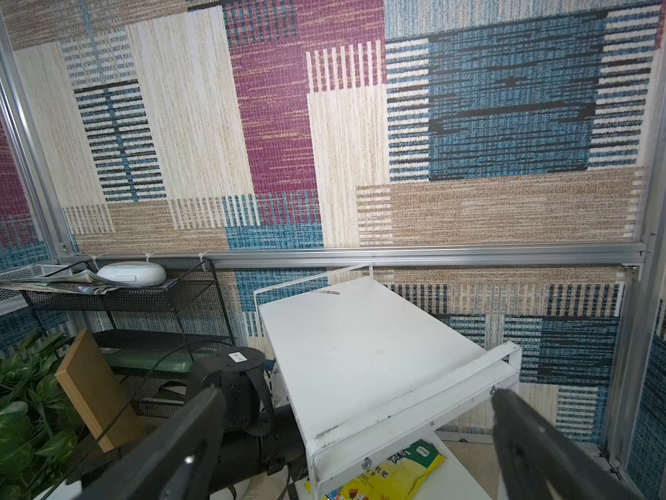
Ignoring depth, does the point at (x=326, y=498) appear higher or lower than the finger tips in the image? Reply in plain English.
The point at (x=326, y=498) is lower in the image.
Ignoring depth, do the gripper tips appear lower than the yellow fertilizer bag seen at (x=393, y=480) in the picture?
No.
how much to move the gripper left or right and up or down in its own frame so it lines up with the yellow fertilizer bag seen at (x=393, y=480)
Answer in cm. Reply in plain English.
In the end effector's frame, pointing the fingers straight at the yellow fertilizer bag seen at (x=393, y=480) calls for a shift of 4.2 centimetres right and 29.9 centimetres down.
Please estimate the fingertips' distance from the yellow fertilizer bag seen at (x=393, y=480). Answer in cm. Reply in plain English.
The distance from the fingertips to the yellow fertilizer bag seen at (x=393, y=480) is 32.7 centimetres.
